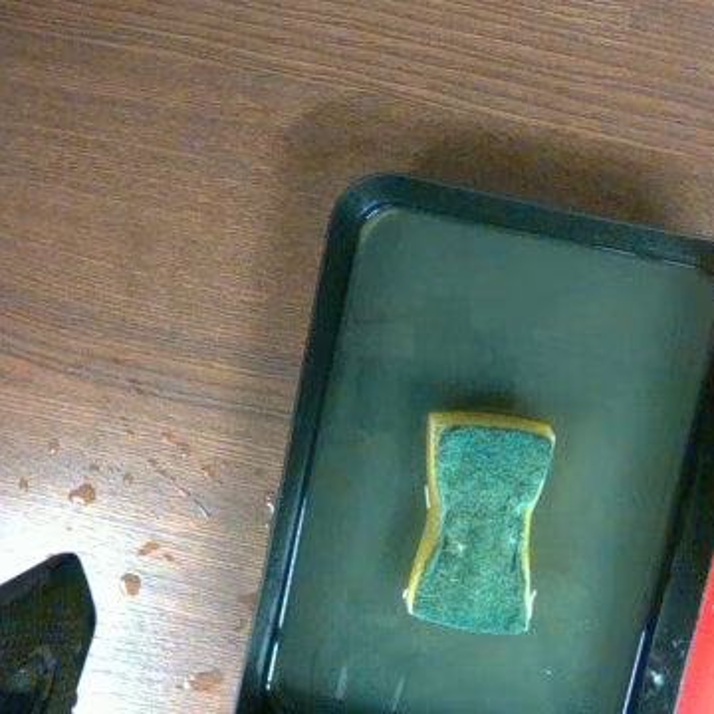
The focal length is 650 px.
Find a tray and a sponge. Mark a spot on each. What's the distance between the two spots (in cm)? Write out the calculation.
Tray: at (504, 306), depth ≈ 30.5 cm
Sponge: at (471, 594), depth ≈ 28.8 cm
Difference in the image plane ≈ 13.1 cm
Depth difference = 30.5 − 28.8 = 1.7 cm
Total distance = √(difference in the image plane² + depth difference²) = √(13.1² + 1.7²) = 13.2 cm
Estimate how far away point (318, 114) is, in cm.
30.8
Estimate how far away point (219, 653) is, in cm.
32.5
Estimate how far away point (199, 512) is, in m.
0.321
